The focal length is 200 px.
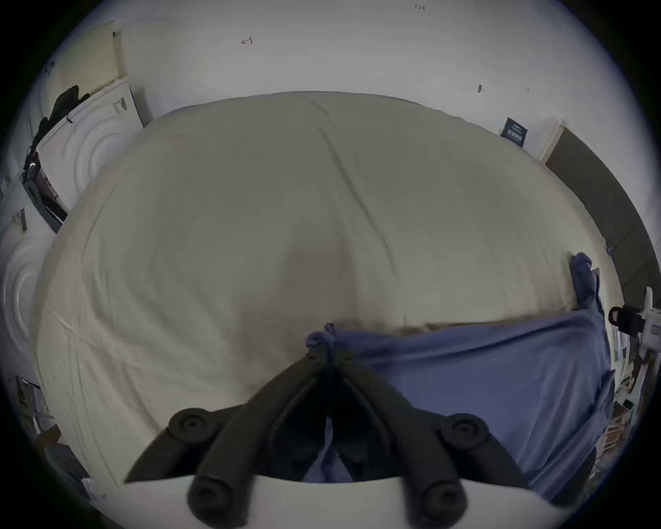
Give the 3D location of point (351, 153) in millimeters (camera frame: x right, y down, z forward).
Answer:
(27, -149, 231)

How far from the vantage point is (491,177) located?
9.94 inches

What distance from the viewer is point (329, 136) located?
257mm

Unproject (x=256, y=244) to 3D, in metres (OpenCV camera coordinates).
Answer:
(-0.061, -0.017, 0.152)

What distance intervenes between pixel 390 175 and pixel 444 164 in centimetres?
12.2

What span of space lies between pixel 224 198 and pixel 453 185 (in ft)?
0.92

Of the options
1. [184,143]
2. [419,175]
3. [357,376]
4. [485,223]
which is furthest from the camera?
[184,143]

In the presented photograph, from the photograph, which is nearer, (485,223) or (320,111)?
(485,223)

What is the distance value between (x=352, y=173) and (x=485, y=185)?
22.5 centimetres

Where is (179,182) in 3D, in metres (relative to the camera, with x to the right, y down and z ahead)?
(-0.204, -0.112, 0.196)

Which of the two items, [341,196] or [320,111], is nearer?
[341,196]

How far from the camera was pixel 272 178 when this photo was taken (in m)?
0.20

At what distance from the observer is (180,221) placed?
162 mm

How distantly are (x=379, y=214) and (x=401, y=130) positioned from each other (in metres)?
0.27

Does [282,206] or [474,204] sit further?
[474,204]

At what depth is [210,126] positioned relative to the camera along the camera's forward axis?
0.31 meters

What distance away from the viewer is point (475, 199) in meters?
0.20

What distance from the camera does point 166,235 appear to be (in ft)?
0.50

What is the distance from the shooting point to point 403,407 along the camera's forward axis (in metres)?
0.06

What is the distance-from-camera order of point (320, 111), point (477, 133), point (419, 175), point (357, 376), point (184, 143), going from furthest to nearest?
point (477, 133), point (320, 111), point (184, 143), point (419, 175), point (357, 376)

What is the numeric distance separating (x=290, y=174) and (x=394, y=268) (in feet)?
0.49

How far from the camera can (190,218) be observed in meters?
0.16
